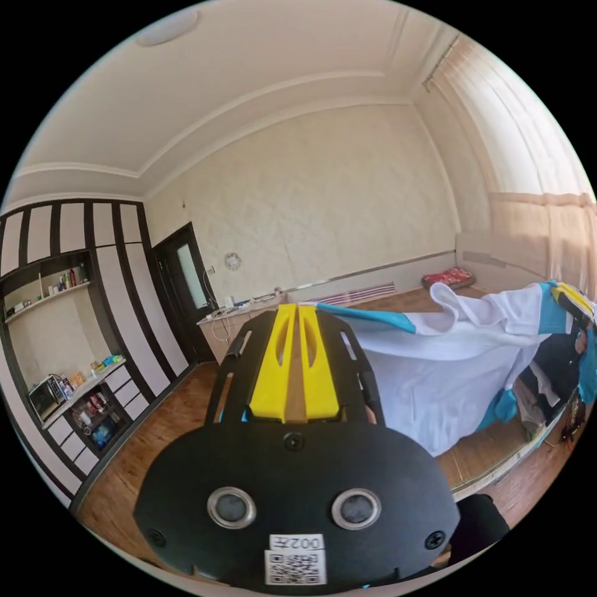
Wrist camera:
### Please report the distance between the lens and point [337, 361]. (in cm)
7.9 centimeters

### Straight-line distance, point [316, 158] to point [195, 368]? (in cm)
362.9 centimeters

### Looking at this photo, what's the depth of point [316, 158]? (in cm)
163.1 centimeters

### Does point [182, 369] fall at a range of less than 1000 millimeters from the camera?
nope

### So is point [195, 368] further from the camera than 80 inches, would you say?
yep

